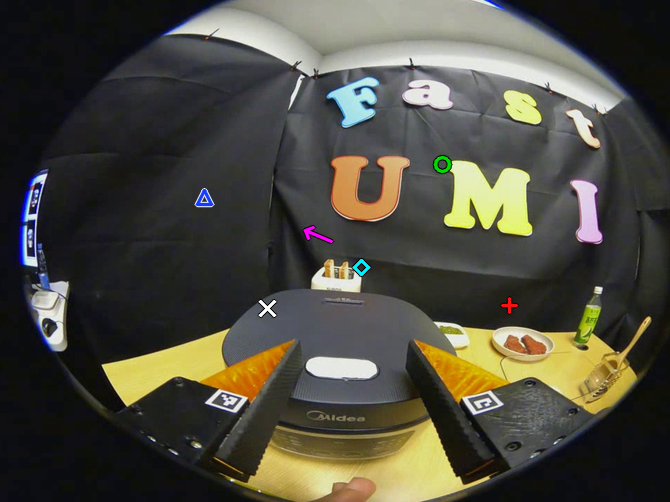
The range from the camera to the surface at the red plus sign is 22.2 in.
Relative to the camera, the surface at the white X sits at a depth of 9.0 in.
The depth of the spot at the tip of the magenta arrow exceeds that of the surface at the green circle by 6.6 in.
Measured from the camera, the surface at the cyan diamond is 30.0 in away.
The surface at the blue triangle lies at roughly 27.1 in from the camera.
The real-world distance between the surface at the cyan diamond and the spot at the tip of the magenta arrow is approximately 10.6 in.
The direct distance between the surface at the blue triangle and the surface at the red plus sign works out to 45.4 in.
